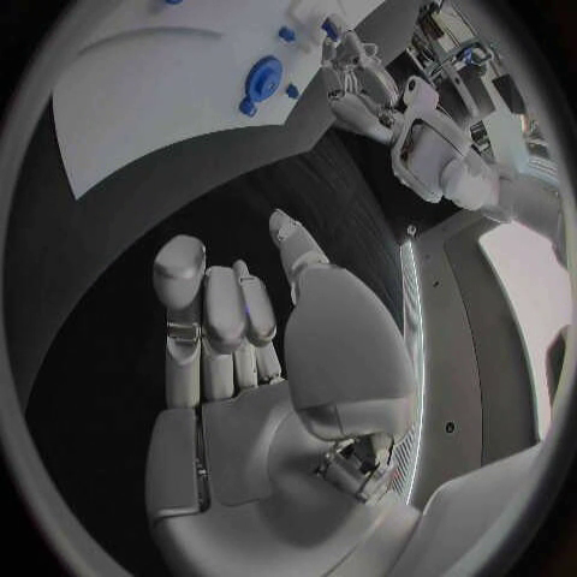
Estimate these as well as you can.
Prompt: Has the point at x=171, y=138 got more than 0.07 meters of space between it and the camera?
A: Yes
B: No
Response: A

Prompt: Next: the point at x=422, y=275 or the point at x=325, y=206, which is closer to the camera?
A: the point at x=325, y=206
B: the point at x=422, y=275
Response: A

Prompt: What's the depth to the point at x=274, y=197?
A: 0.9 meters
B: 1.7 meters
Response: A

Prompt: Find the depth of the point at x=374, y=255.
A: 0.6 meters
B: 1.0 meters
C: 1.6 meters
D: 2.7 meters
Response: C

